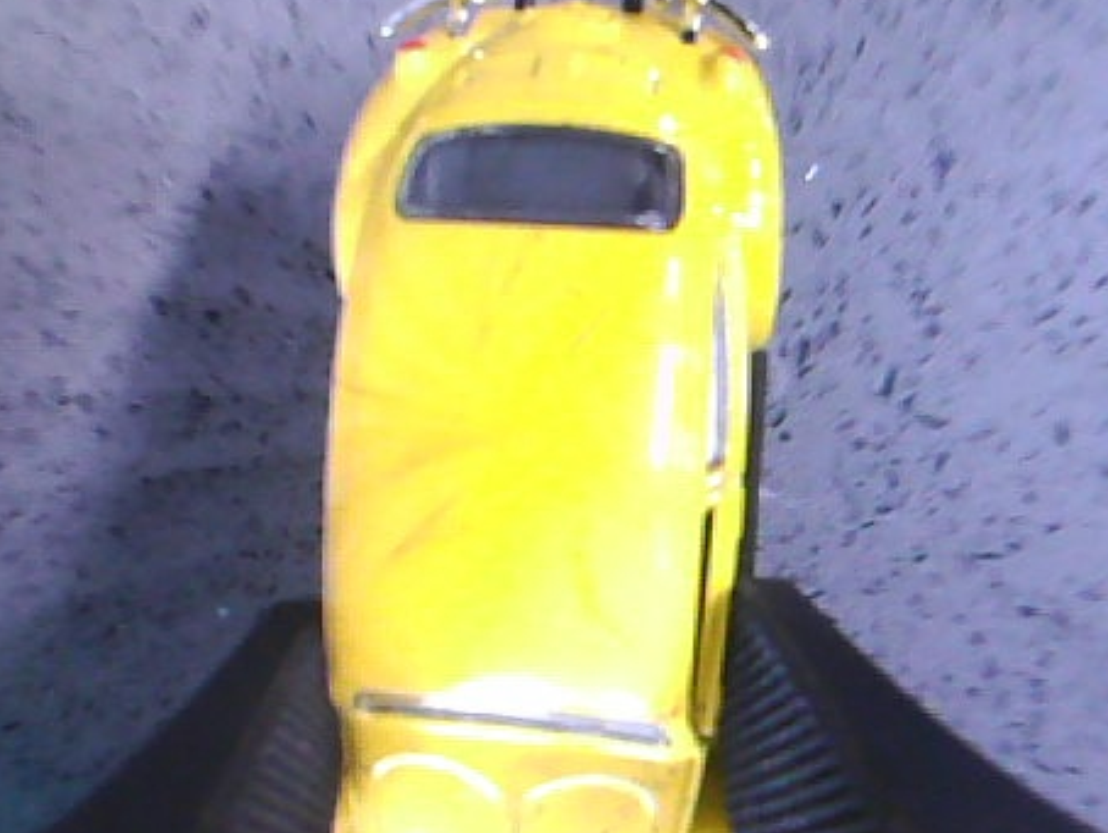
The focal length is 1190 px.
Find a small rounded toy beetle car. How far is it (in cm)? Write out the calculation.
Pixel: (557, 206)
Endpoints: (327, 474), (746, 487)
Apparent size = √((746 - 327)² + (487 - 474)²) = 419 px
True size ≈ 3.7 cm
Distance = focal length × true size / apparent size = 1190 × 3.7 / 419 = 10.5 cm
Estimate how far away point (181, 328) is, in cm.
18.6
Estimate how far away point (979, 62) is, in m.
0.172
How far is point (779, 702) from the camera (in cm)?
9.5
